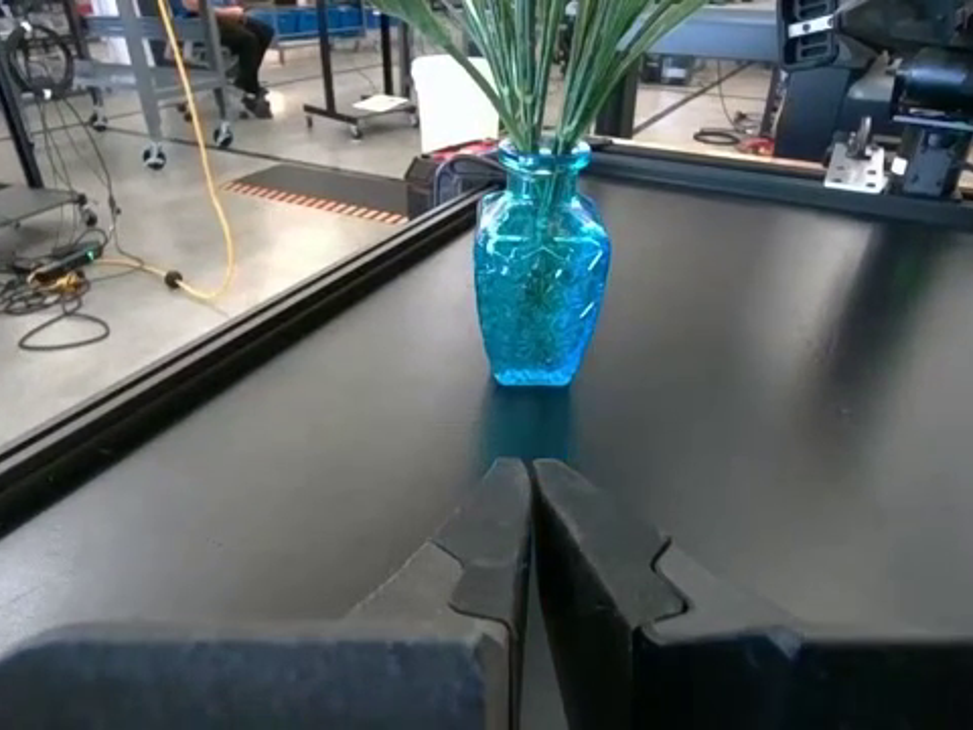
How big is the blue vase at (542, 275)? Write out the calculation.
Actual size ≈ 12.4 cm
Edge pixels: (542, 151), (542, 384)
Size in pixels = 384 - 151 = 233 px
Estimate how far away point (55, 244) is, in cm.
279.1
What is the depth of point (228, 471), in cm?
31.6
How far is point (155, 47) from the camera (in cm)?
401.6
